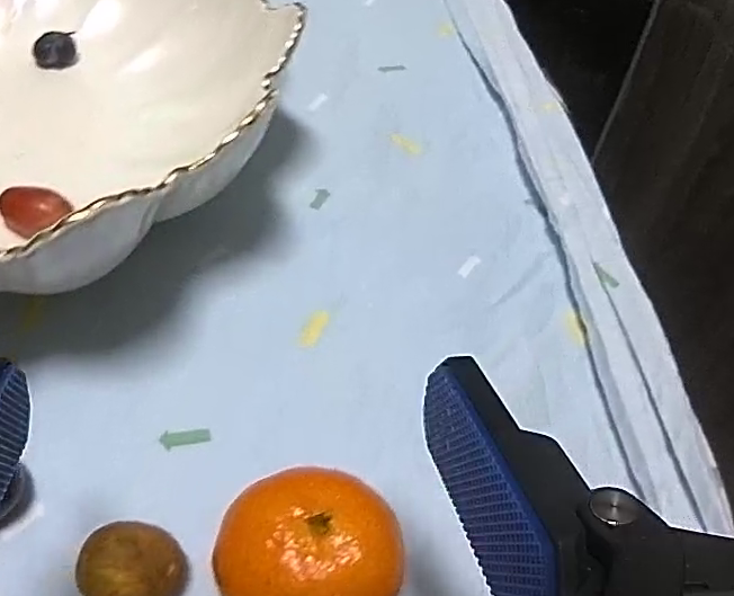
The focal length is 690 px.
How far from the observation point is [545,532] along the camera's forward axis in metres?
0.082

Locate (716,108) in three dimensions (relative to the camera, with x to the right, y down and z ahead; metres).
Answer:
(0.243, -0.114, 0.416)

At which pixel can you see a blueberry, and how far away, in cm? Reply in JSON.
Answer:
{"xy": [54, 47], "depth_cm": 28.2}

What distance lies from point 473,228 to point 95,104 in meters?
0.172

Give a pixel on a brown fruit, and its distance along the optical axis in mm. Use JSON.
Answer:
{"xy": [131, 569], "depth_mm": 148}

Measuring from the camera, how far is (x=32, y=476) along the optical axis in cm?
17.7

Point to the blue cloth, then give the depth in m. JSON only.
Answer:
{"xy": [386, 246], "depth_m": 0.261}

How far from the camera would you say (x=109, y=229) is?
16.6 cm

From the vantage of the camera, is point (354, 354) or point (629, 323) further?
point (629, 323)

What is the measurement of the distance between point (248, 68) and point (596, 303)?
0.524ft

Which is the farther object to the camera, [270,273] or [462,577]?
[270,273]

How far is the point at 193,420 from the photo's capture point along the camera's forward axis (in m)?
0.201

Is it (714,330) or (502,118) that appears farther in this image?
(714,330)

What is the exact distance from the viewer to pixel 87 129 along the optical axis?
0.878ft

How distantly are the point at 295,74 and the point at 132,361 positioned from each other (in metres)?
0.179

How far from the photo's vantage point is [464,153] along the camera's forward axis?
0.999 ft

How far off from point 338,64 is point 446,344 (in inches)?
6.78

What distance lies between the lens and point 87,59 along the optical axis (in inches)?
11.67

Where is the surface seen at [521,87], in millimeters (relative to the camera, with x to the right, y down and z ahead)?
(83, -105, 342)

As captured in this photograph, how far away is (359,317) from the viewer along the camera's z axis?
23.7 centimetres

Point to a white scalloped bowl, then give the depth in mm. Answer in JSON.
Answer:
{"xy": [216, 29], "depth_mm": 274}
